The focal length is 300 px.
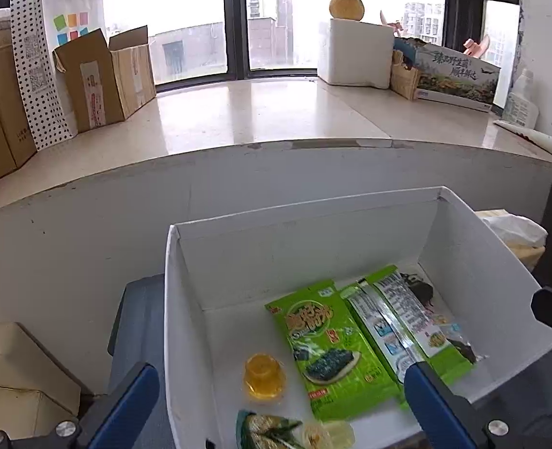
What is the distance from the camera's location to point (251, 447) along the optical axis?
175 millimetres

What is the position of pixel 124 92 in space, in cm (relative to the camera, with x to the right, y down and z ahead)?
(-31.1, -28.8, 52.2)

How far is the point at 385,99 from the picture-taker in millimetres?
589

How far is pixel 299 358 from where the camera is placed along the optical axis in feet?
0.810

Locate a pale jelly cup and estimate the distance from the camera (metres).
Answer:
(338, 436), 0.192 metres

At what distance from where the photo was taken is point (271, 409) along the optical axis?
0.221m

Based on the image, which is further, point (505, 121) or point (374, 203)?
point (505, 121)

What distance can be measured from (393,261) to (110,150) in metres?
0.431

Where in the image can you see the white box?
(180,330)

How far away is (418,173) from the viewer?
41.0cm

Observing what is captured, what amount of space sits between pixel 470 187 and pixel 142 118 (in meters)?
0.620

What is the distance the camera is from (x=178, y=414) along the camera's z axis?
0.126 meters

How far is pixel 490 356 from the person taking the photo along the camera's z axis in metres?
0.227

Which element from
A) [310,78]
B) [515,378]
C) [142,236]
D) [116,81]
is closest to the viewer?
[515,378]

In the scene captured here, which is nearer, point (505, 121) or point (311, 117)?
point (311, 117)

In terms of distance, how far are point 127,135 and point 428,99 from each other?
67.4 cm

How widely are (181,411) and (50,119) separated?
660mm

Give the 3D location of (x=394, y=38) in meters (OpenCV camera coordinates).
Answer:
(0.281, -0.480, 0.597)

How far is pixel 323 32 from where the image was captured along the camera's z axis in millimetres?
633
